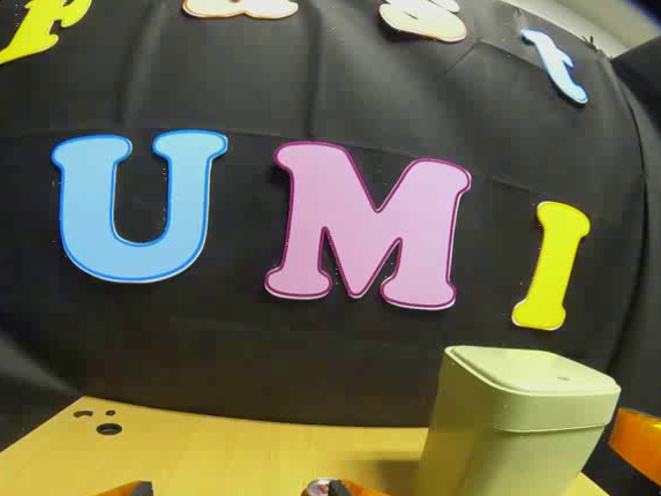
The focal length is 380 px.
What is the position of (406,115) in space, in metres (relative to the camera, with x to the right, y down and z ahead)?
(0.154, -0.286, 0.659)

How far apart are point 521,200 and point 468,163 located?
13.7cm

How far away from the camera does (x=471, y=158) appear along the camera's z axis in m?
0.672

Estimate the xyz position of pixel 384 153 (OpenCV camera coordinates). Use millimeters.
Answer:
(104, -195, 658)

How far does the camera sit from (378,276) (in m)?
0.671

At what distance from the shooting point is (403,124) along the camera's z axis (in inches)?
25.96

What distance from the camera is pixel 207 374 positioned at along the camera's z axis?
25.94 inches

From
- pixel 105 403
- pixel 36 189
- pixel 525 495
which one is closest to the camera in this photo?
pixel 525 495

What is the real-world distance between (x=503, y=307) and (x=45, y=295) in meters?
0.929

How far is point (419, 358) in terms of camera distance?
0.690 m

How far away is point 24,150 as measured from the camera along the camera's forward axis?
560mm

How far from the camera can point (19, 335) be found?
583 millimetres

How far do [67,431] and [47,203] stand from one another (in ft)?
1.734

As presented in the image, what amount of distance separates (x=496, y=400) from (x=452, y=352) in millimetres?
155

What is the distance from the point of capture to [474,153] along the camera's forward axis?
26.48 inches

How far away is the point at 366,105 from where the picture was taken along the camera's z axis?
25.65 inches

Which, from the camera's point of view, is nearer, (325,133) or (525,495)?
(525,495)

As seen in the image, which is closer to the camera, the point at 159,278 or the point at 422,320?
the point at 159,278

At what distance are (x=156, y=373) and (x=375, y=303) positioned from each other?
461 millimetres

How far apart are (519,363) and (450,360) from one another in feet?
0.314

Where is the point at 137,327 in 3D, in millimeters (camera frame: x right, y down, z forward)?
(-365, 163, 630)

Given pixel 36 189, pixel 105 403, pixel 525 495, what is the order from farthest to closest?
pixel 105 403 > pixel 36 189 > pixel 525 495

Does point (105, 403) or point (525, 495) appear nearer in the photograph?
point (525, 495)
